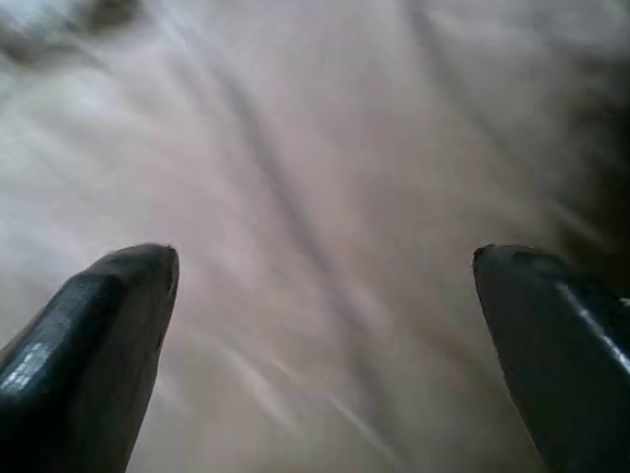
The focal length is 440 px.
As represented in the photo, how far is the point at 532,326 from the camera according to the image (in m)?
0.077

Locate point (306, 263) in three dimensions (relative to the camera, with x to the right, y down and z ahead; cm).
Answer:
(-0.3, 1.2, 18.9)

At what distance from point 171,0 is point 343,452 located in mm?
338

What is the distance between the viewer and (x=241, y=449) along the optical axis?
0.490 feet

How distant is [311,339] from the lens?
168 mm

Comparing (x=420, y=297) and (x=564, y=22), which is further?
(x=564, y=22)

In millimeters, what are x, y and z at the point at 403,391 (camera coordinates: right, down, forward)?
(31, 55, 153)

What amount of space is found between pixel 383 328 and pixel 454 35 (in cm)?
20.1

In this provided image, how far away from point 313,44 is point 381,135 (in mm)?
100

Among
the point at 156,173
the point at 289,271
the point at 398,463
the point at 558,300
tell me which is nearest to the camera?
the point at 558,300

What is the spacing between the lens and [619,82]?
0.246 m

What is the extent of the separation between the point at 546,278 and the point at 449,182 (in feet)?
0.452

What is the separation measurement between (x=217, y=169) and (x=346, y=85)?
0.301 ft

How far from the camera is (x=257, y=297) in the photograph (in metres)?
0.184

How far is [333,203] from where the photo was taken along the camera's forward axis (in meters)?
0.206

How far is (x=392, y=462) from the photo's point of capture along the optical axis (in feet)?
0.463

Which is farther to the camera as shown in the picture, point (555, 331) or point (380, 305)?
point (380, 305)

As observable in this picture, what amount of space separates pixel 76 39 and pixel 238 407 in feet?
1.049

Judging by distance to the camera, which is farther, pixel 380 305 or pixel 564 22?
pixel 564 22

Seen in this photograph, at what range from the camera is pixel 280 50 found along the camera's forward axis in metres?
0.287

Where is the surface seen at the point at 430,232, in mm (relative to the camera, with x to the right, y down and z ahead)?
(51, -2, 191)

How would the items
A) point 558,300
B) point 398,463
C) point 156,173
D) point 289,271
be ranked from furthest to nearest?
point 156,173
point 289,271
point 398,463
point 558,300

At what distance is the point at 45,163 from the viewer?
24.8 cm
